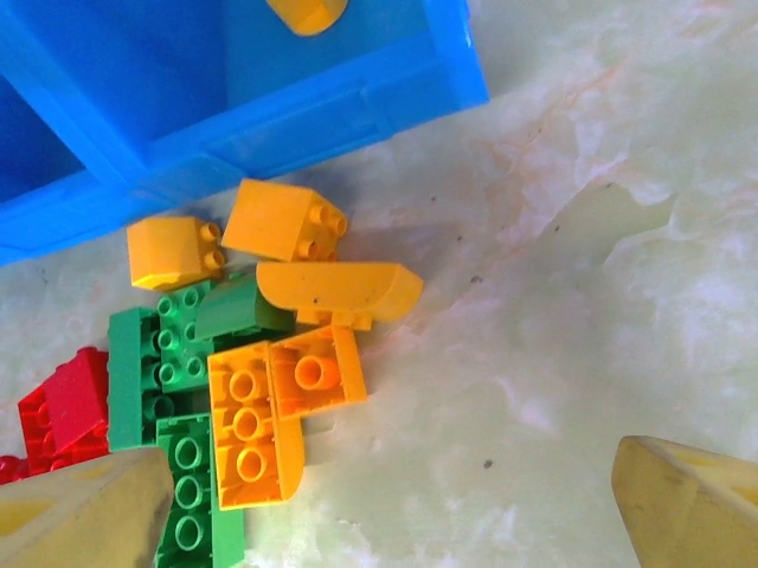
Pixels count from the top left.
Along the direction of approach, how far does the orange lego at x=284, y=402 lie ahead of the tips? 8.0 centimetres
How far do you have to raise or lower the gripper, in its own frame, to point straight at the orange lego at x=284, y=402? 4.9 centimetres down
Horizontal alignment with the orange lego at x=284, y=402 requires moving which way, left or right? Left
